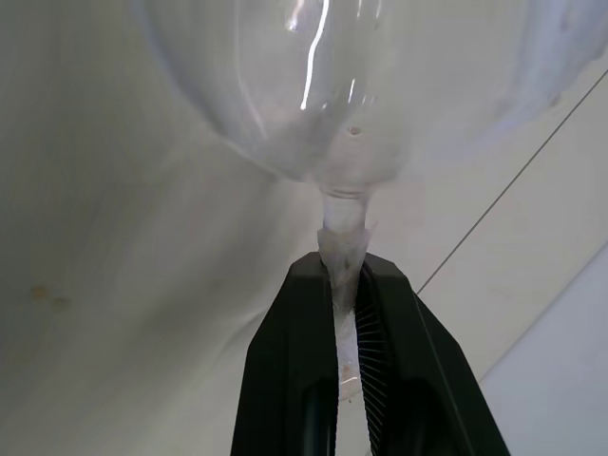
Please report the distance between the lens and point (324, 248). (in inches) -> It's 3.4 inches away.
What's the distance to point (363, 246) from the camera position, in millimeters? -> Around 86 millimeters.
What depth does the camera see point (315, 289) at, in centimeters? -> Roughly 7.3 centimeters.
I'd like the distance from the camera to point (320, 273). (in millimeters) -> Its depth is about 78 millimeters.
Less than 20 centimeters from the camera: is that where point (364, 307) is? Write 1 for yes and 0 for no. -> 1
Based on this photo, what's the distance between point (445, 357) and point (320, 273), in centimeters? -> Straight line: 2.8 centimeters.
